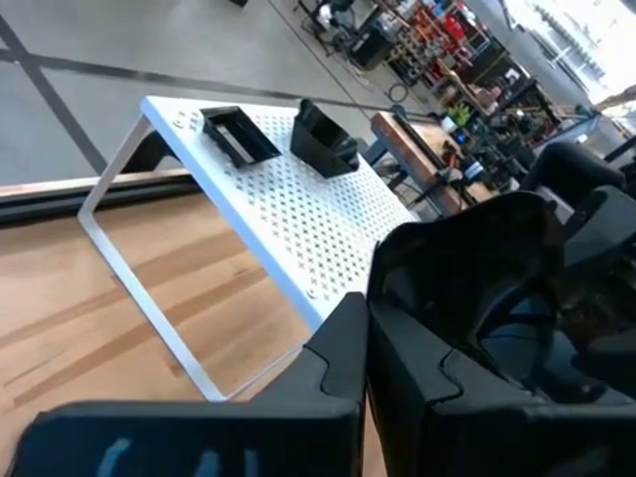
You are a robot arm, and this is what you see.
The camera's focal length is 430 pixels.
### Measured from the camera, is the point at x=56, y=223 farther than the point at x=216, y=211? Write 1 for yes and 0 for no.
0

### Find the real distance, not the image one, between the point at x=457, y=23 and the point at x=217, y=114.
541.7 centimeters

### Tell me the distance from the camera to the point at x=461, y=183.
165.8 centimeters

